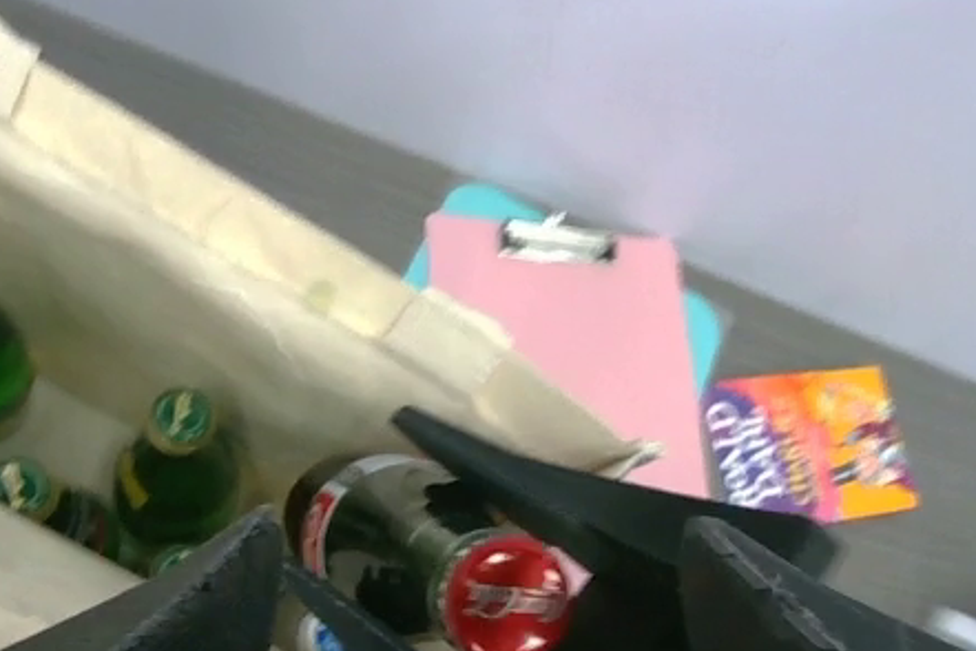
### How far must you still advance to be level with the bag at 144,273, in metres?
approx. 0.182 metres

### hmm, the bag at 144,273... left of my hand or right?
left

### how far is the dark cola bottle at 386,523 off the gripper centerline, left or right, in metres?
0.029 metres left

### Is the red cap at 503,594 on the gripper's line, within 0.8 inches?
no

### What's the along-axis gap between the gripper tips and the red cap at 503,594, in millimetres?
approx. 9 millimetres

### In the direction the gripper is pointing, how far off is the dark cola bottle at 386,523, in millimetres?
approx. 46 millimetres

